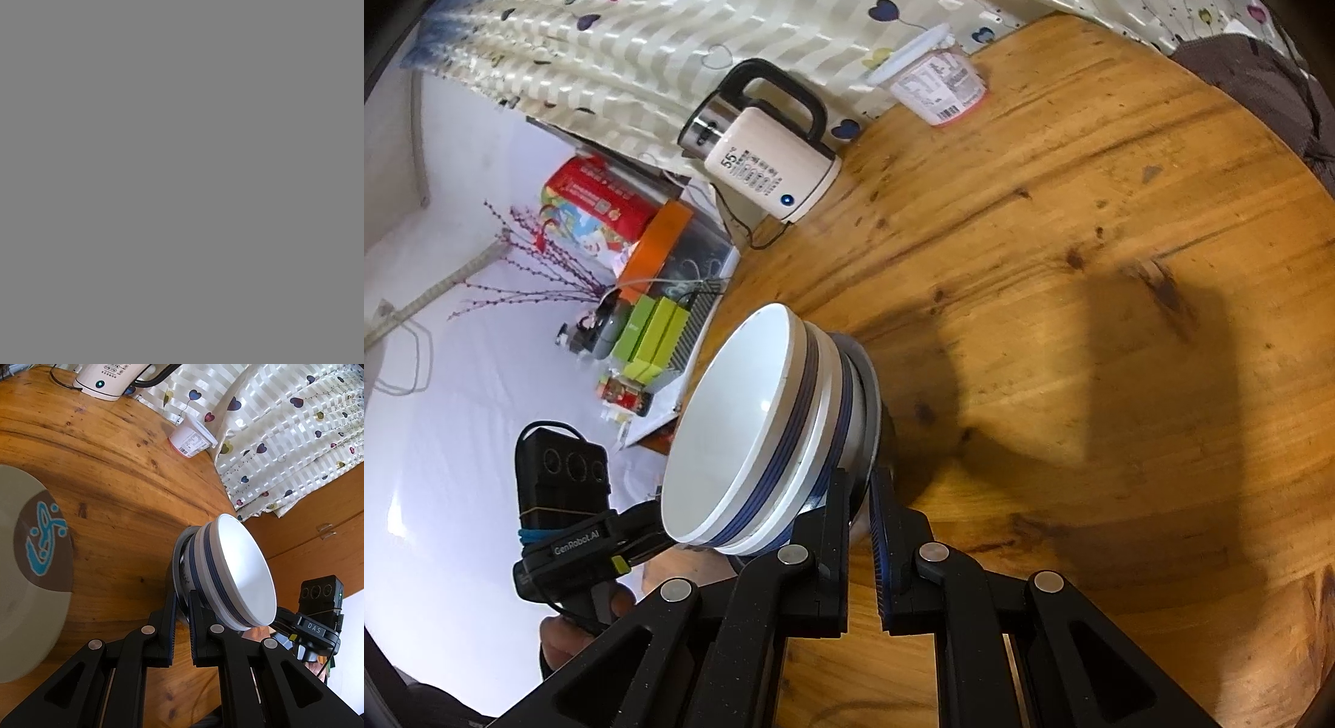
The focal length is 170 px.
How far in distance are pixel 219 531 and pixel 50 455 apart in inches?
8.13

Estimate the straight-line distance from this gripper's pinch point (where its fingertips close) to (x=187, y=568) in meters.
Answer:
0.02

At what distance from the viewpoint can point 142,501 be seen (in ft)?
0.73

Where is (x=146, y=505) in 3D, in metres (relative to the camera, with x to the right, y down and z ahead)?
(-0.048, -0.055, 0.227)

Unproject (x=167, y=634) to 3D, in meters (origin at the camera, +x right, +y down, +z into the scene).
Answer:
(-0.007, 0.043, 0.076)

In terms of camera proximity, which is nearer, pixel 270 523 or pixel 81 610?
pixel 81 610

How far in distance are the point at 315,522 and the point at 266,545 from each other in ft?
1.20

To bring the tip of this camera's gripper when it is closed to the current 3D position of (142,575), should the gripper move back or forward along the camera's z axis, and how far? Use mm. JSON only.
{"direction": "forward", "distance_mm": 48}

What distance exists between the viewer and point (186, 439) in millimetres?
370

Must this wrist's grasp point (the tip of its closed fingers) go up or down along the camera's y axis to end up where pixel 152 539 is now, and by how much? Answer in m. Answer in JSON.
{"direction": "up", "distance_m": 0.047}

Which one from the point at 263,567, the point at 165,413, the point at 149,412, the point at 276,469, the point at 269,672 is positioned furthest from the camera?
the point at 276,469

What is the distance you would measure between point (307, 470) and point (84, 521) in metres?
1.07

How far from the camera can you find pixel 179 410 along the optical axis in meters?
0.51

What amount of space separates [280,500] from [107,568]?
1044 millimetres

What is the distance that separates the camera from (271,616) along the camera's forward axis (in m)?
0.13

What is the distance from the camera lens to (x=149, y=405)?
1.410 ft

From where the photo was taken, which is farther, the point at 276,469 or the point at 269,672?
the point at 276,469

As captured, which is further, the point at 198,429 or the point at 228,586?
the point at 198,429

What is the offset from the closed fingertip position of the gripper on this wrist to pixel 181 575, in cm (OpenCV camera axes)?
(0.0, -1.6, 0.4)

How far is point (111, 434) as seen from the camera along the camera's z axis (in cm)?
23.1

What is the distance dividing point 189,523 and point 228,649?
0.24 meters

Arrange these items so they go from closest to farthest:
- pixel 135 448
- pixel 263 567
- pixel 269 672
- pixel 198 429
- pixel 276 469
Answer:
pixel 269 672 → pixel 263 567 → pixel 135 448 → pixel 198 429 → pixel 276 469

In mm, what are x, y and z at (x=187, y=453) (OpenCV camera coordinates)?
(14, -243, 408)

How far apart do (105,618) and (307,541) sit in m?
1.07

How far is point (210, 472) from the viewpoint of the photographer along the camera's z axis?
1.720 feet

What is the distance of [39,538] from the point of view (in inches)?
3.43

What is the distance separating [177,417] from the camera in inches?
21.00
